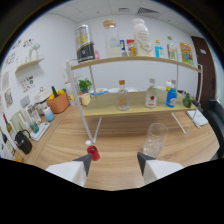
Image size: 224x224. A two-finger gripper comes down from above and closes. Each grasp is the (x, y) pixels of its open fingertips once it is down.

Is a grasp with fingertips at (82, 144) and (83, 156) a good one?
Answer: No

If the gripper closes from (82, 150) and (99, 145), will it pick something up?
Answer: Yes

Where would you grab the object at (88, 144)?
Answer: [[86, 150], [95, 145]]

